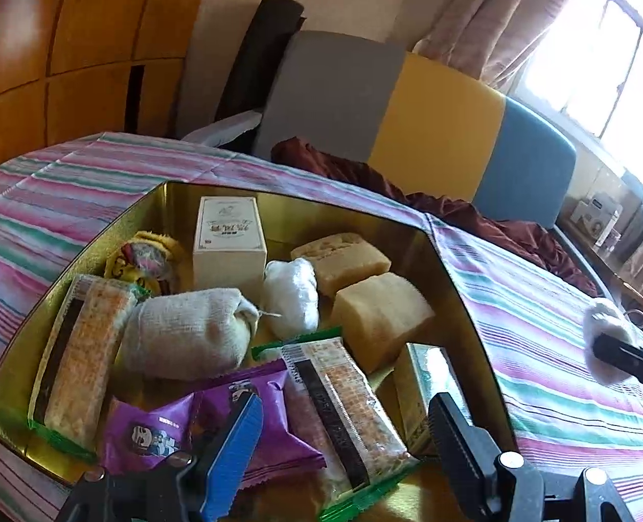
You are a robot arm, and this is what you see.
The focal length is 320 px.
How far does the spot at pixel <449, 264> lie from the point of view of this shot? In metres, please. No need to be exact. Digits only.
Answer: 0.38
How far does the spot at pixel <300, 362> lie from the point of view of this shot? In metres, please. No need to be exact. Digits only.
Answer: 0.16
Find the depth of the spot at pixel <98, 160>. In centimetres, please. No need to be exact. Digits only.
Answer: 42
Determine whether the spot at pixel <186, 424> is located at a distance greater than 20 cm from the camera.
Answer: no
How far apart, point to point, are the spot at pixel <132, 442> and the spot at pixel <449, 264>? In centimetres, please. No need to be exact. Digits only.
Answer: 38
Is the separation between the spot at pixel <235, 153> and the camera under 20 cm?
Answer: no
